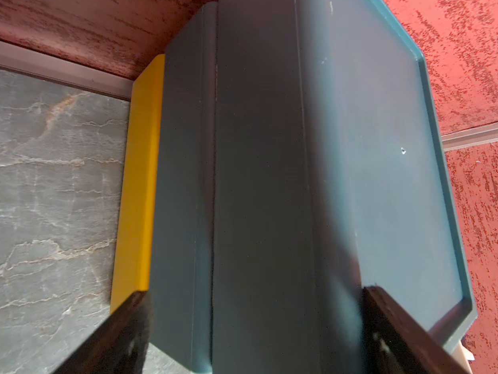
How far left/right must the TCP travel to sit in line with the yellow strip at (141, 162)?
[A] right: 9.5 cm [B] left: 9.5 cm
B
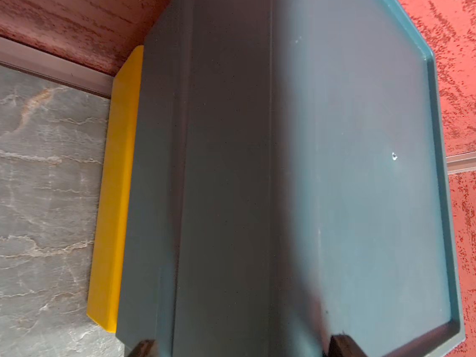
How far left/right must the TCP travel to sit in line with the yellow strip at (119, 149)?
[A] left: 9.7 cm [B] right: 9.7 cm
A
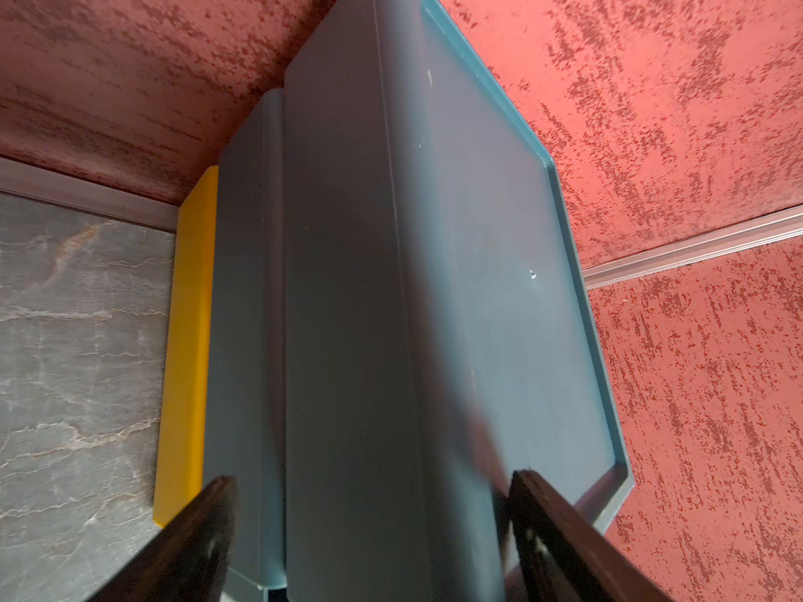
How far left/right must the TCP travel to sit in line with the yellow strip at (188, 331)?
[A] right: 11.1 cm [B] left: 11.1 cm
B
